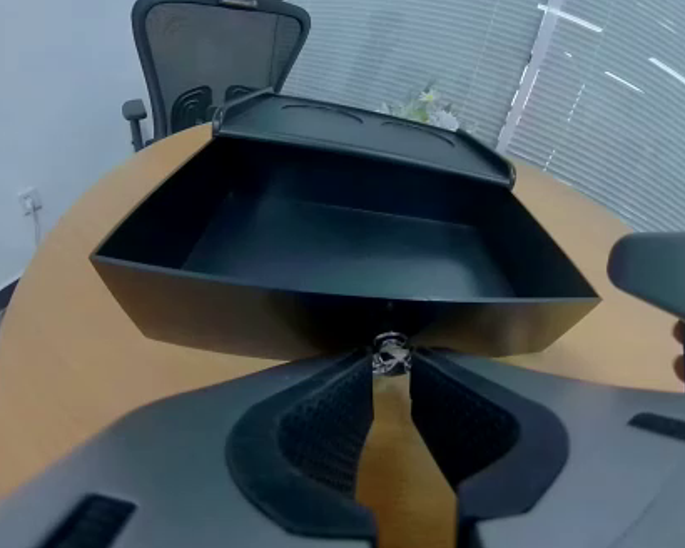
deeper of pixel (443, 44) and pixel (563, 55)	pixel (443, 44)
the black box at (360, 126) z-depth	7.6 inches
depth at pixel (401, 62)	25.3 inches
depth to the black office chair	18.6 inches
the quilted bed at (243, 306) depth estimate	can't see any quilted bed
